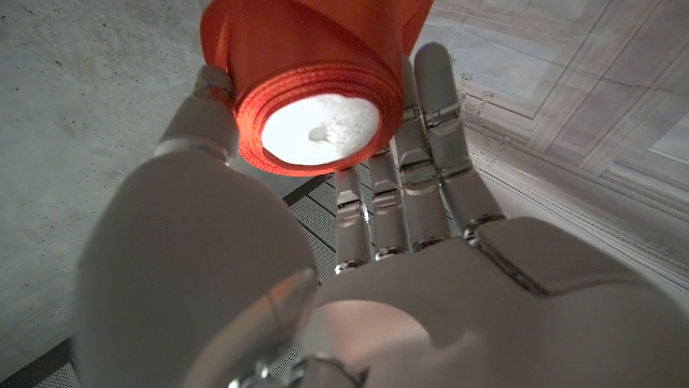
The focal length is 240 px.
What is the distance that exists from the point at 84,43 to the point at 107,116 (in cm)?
16.6

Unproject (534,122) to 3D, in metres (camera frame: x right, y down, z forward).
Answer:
(0.385, -0.141, 0.472)

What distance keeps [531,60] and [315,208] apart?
47.78 inches

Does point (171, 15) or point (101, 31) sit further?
point (171, 15)

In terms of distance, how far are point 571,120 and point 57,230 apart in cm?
128.1

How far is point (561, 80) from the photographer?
423 mm

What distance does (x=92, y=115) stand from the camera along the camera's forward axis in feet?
2.084

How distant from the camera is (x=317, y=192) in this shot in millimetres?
1623

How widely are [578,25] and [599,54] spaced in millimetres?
54

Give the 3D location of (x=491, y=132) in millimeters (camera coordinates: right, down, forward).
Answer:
(329, -136, 518)

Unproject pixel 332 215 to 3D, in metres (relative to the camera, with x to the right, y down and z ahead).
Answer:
(-0.045, 0.083, 1.482)

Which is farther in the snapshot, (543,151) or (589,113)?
(543,151)

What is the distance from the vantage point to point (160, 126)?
78.2 cm

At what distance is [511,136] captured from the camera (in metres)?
0.501

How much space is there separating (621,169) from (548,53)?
22.8cm

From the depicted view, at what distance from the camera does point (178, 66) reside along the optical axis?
74.0 cm

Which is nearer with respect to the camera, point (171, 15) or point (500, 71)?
point (500, 71)

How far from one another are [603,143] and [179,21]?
1.035m

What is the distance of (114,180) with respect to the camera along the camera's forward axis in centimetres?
75.0

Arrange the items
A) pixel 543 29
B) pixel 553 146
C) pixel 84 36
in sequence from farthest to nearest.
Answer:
pixel 84 36
pixel 553 146
pixel 543 29

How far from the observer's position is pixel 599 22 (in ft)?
1.218

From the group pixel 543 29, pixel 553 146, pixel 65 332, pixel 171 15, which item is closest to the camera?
pixel 543 29

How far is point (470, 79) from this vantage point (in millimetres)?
510
